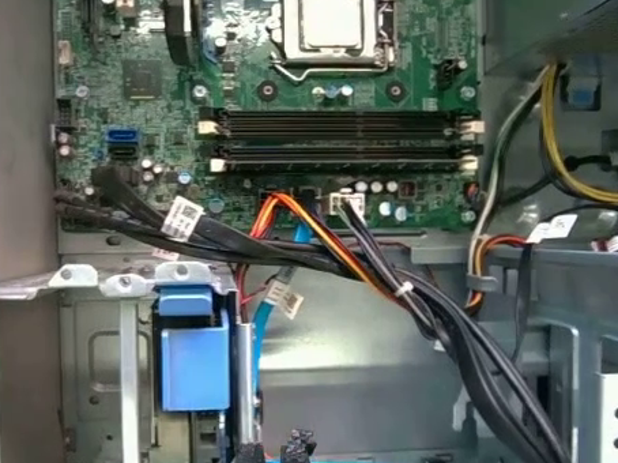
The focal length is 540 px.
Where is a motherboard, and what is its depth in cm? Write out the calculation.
Location: (242, 61)
Edges: (56, 76), (477, 76)
Apparent size = 477 - 56 = 421 px
True size ~ 24.5 cm
Distance = focal length * true size / apparent size = 540 * 24.5 / 421 = 31.4 cm
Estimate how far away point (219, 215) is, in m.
0.309
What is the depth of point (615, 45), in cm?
27.9
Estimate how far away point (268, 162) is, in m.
0.294
